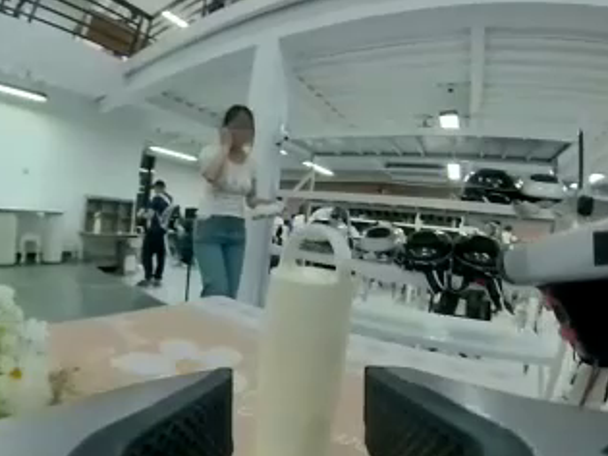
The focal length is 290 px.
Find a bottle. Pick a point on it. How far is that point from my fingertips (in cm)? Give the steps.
Where the fingertips would meet: at (321, 360), depth: about 11.0 cm
Bottle: at (296, 383), depth: about 17.7 cm
Ahead = object depth - fingertip depth = 17.7 - 11.0 = 6.7 cm
Right of the fingertips: about -1.2 cm
Down from the fingertips: about 4.9 cm
Total distance = sqrt(ahead^2 + right^2 + down^2) = sqrt(6.7^2 + (-1.2)^2 + 4.9^2) = 8.4 cm
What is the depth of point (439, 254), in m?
1.641
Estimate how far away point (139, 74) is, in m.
3.167
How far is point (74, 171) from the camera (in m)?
3.884
